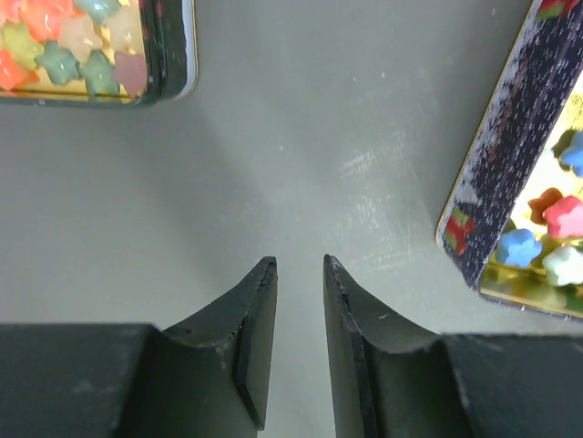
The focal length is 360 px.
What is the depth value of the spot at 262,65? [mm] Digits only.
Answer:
185
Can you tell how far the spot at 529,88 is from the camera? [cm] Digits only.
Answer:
15.3
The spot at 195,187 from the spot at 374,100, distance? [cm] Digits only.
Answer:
11.3
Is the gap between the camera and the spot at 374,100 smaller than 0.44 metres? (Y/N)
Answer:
Y
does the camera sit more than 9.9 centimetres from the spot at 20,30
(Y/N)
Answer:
Y
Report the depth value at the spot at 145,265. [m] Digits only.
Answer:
0.233
